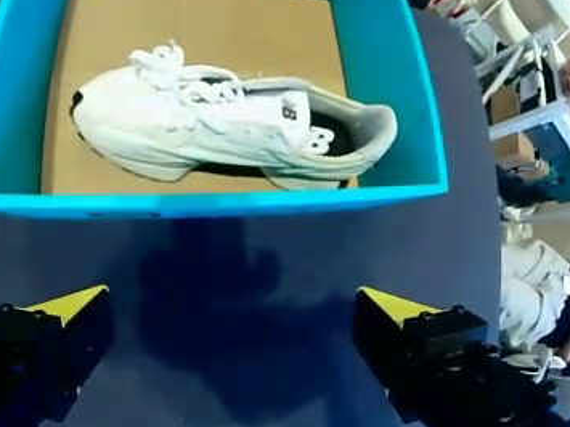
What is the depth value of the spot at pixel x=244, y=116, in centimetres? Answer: 25.2cm.
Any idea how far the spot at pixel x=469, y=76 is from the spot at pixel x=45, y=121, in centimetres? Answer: 66.0cm.
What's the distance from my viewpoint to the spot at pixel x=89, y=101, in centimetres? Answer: 24.1cm.
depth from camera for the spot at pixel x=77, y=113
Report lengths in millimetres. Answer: 243mm.
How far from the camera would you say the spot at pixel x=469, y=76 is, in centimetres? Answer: 52.0cm.
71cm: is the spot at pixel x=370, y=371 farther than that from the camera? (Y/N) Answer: N.
